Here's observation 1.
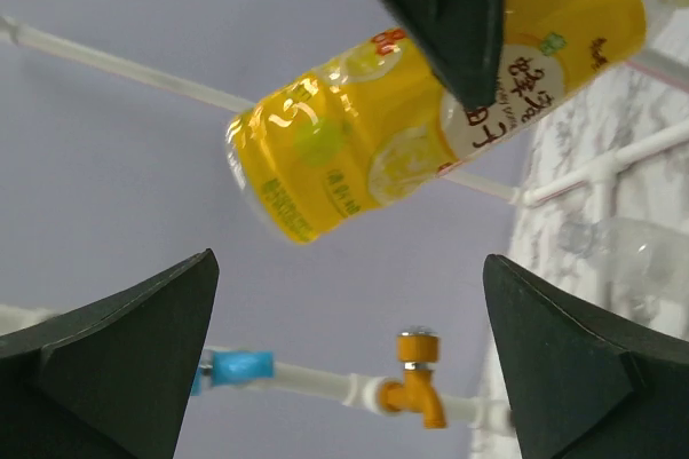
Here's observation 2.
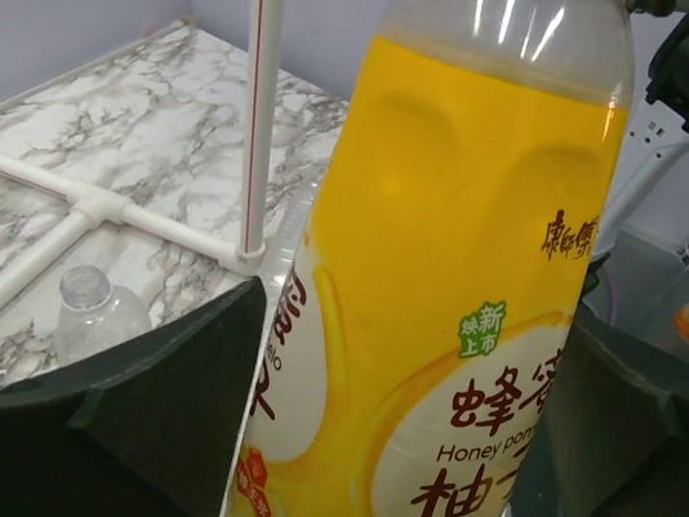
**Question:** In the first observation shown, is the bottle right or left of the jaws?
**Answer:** Right

